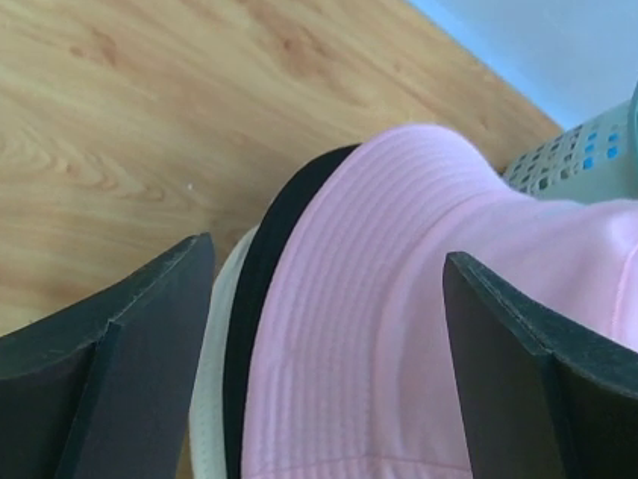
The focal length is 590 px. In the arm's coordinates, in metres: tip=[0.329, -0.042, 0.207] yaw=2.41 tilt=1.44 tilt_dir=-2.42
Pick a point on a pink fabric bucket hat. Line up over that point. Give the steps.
Pink fabric bucket hat: pixel (356, 455)
Going straight down, the gripper lands at: (47, 373)
Error right in the image: about 0.071 m
Error up in the image: about -0.037 m
Image right, in the arm's axes = (cos(yaw), sin(yaw)) = (cos(2.41), sin(2.41)) = (-0.744, 0.668)
Image up, in the arm's axes = (-sin(yaw), cos(yaw)) = (-0.668, -0.744)
Move = error right * image right + error up * image up = 0.071 * (-0.744, 0.668) + (-0.037) * (-0.668, -0.744) = (-0.028, 0.075) m
Target = tip + move = (0.329, -0.042) + (-0.028, 0.075) = (0.301, 0.033) m
Length of the move = sqrt((-0.028)^2 + 0.075^2) = 0.080 m
Already lined up (within 0.02 m)? 0.080 >= 0.02, so no
